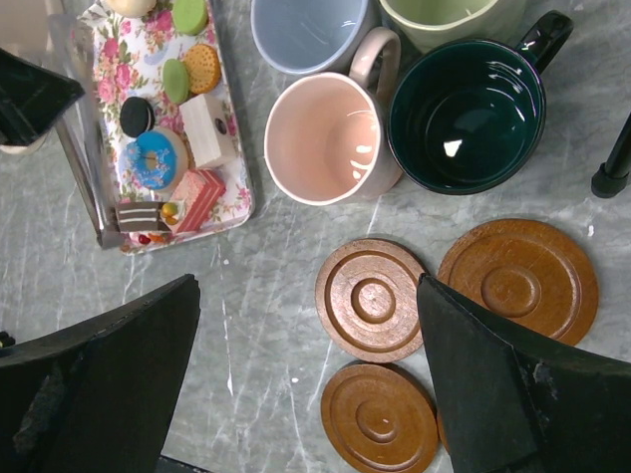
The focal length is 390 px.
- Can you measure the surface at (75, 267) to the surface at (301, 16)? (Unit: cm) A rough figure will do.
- Best guess: 47 centimetres.
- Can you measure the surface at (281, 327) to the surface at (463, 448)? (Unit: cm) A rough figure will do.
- Best guess: 31 centimetres.
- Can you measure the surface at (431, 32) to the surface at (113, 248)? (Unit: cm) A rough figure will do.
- Best guess: 46 centimetres.
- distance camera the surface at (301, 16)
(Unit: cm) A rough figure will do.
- It's about 28 centimetres away.
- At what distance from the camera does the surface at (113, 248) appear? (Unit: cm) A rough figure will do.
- Depth: 51 centimetres.
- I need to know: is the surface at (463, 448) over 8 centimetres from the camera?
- Yes
